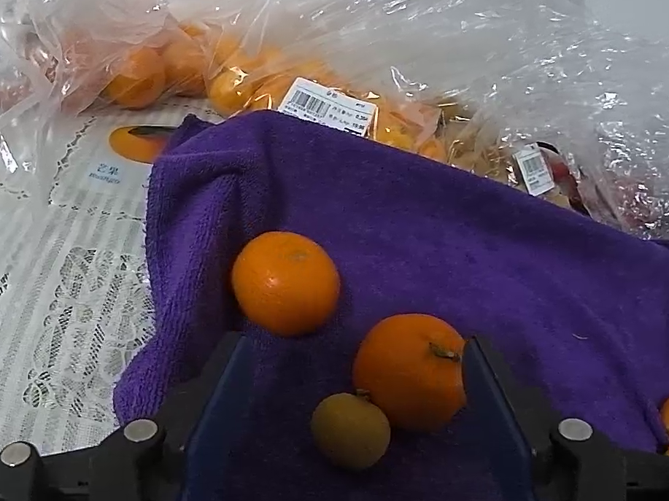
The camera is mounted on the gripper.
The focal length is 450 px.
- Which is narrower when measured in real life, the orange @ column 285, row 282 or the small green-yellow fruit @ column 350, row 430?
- The small green-yellow fruit
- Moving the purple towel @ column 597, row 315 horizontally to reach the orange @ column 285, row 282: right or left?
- Left
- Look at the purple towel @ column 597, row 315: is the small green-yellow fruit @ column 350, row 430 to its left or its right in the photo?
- Left
